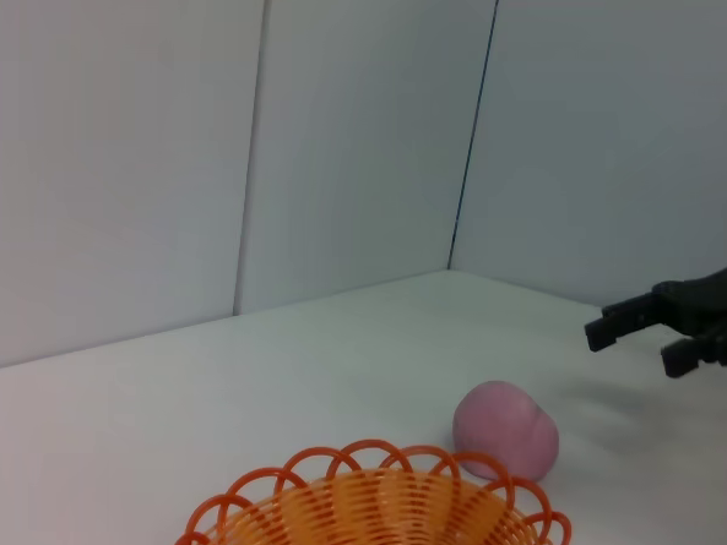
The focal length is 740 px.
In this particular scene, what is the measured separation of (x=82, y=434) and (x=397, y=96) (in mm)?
449

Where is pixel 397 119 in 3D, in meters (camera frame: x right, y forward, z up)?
(0.034, 0.737, 0.151)

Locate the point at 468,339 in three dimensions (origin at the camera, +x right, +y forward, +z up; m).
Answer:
(0.094, 0.664, -0.060)

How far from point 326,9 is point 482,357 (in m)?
0.32

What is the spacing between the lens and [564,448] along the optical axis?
476mm

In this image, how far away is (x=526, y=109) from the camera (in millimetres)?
832

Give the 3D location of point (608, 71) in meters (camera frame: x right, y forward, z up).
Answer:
(0.254, 0.783, 0.208)

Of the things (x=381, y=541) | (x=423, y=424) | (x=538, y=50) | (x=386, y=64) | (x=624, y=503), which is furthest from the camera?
(x=538, y=50)

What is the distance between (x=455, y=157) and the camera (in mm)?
849

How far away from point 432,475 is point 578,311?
20.16 inches

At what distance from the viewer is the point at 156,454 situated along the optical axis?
1.310ft

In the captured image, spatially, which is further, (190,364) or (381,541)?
(190,364)

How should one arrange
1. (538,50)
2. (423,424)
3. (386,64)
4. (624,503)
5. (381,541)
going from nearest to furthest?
(381,541)
(624,503)
(423,424)
(386,64)
(538,50)

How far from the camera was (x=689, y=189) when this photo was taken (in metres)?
0.76

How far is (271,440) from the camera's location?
1.418 ft

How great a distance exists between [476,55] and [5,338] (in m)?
0.56

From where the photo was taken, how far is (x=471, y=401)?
1.399 ft

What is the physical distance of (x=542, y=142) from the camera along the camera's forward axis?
82.9cm

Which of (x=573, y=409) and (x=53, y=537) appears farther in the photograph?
(x=573, y=409)

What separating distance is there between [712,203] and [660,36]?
0.576ft

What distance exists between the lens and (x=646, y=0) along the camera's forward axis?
29.73 inches

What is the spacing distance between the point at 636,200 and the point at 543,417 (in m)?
0.44

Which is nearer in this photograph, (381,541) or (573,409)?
(381,541)
